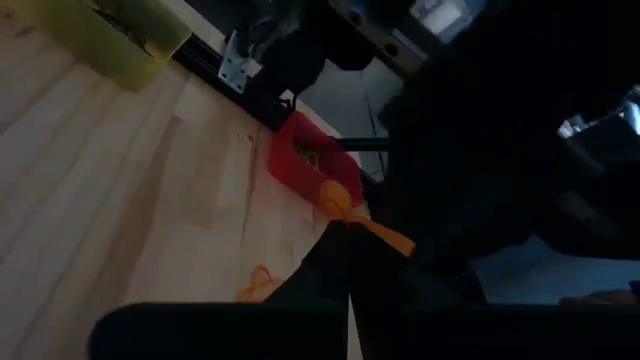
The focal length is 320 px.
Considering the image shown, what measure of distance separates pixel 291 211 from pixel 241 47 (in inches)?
13.89

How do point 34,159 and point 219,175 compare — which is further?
point 219,175

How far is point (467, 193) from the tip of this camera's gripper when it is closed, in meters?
0.049

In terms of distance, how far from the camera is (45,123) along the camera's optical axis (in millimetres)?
310

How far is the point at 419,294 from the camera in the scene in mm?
61

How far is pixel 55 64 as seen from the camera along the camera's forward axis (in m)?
0.348

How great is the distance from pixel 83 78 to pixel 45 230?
0.193m

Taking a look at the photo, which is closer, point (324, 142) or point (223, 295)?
point (223, 295)

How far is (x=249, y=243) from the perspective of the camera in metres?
0.430

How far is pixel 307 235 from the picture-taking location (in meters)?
0.535

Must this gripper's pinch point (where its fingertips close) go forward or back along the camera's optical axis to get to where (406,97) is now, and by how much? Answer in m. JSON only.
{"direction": "forward", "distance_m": 0.026}

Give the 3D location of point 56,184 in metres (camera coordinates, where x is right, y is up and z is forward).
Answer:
(-0.240, -0.001, 0.290)

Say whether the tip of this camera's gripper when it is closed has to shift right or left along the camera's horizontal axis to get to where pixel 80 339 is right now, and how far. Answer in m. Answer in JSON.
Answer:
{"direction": "left", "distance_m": 0.197}

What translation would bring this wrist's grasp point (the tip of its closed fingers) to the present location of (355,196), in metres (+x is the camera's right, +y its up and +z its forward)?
(0.053, -0.006, 0.507)

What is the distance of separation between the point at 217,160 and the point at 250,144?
9.2 cm

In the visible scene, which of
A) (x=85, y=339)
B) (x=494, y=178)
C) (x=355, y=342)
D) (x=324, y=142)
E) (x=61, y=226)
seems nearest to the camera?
(x=494, y=178)

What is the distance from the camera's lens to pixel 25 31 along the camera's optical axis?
34.2cm

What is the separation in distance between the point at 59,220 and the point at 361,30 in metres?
0.298

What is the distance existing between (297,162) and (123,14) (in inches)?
12.53

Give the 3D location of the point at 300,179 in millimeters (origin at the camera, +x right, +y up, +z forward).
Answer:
(-37, 6, 548)

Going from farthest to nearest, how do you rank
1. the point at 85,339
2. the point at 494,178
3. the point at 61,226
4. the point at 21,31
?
the point at 21,31
the point at 61,226
the point at 85,339
the point at 494,178

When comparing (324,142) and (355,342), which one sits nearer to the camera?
(355,342)

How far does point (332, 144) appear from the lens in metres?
0.642

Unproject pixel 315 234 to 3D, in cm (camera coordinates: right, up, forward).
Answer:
(-1.2, -8.8, 55.5)

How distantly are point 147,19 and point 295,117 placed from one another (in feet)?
0.868

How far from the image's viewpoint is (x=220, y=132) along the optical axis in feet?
1.642

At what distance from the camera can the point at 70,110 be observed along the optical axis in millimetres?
335
